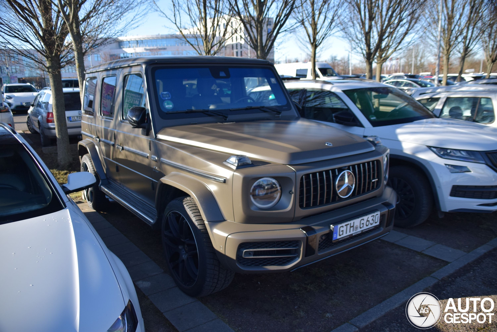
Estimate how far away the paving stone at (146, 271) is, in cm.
370.7
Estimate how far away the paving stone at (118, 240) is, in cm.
450.4
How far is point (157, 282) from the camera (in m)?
3.439
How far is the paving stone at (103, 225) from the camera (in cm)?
503.1
